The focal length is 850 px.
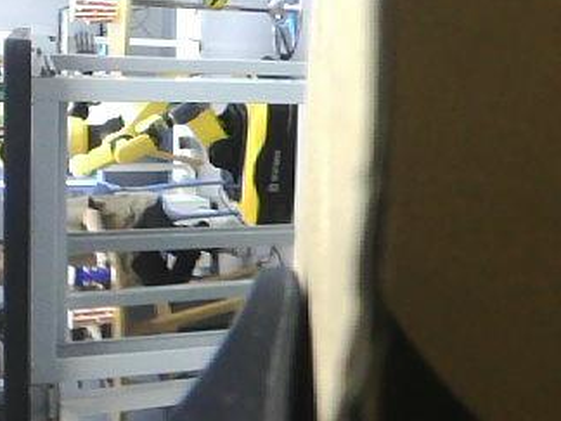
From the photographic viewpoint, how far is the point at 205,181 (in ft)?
15.66

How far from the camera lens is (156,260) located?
3598 mm

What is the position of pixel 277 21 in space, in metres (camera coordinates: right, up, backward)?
(-0.016, 1.017, -4.535)

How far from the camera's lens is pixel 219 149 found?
4.21 m

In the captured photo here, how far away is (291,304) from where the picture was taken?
4.16 inches

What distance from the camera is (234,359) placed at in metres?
0.09

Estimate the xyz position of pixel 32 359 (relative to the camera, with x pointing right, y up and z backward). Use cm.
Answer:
(-54.4, -32.2, -196.6)

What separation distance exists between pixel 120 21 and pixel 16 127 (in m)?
1.83

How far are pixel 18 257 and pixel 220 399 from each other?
1894 mm

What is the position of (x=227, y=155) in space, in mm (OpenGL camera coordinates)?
(-259, 272, -4199)

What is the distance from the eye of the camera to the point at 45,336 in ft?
6.44

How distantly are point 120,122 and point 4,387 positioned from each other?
6.343 ft

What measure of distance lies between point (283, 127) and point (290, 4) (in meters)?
0.90

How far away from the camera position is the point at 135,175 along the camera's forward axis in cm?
486.8

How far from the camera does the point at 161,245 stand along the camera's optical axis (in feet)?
9.79

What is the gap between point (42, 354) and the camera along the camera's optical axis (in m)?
1.97
